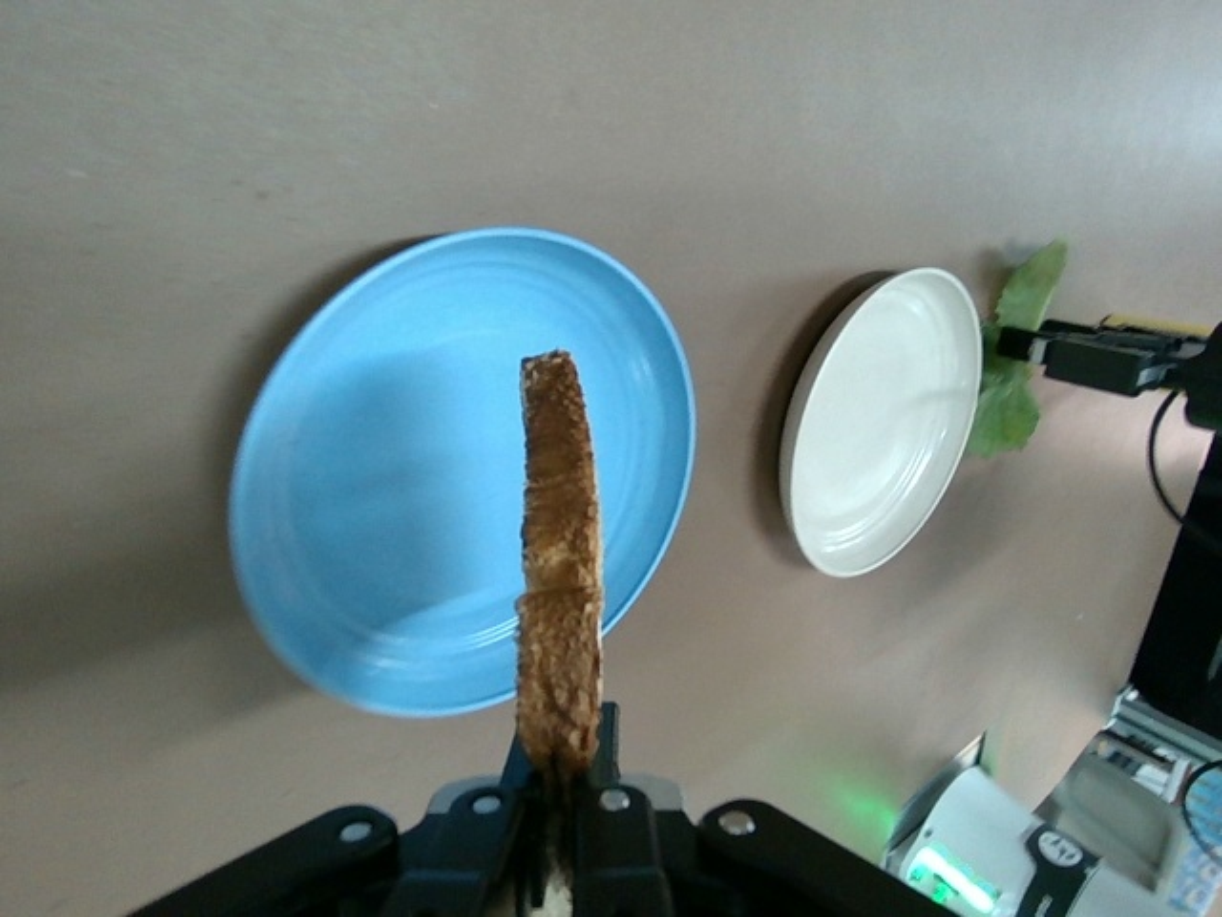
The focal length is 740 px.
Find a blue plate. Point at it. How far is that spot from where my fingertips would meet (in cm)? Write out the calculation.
Where the fingertips would meet: at (570, 746), depth ≈ 16.4 cm
Blue plate: at (375, 497), depth ≈ 28.1 cm
Ahead = object depth - fingertip depth = 28.1 - 16.4 = 11.7 cm
Right of the fingertips ≈ -8.2 cm
Down from the fingertips ≈ -5.1 cm
Distance = √(ahead² + right² + down²) = √(11.7² + (-8.2)² + (-5.1)²) = 15.2 cm
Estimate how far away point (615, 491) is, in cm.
35.7
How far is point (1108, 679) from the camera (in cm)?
119.0
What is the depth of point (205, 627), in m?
0.263
